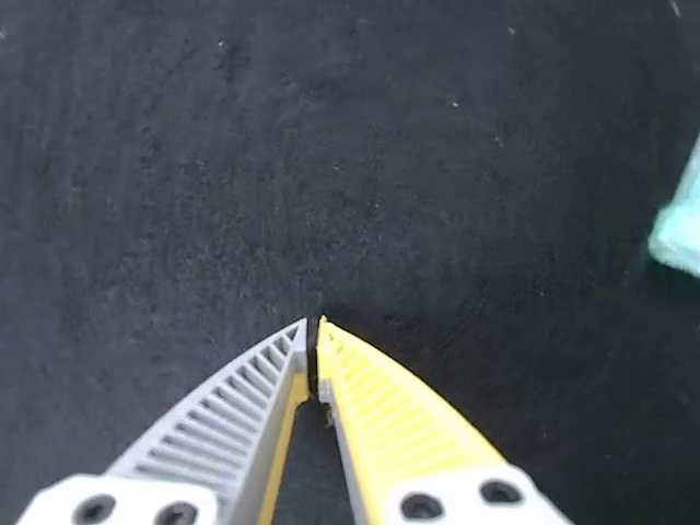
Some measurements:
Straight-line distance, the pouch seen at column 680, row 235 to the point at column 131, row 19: fifteen centimetres.
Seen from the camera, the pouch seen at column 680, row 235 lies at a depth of twelve centimetres.
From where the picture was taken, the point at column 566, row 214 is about thirteen centimetres away.
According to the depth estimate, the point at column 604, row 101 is thirteen centimetres from the camera.
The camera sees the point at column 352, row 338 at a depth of twelve centimetres.
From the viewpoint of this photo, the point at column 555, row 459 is thirteen centimetres away.
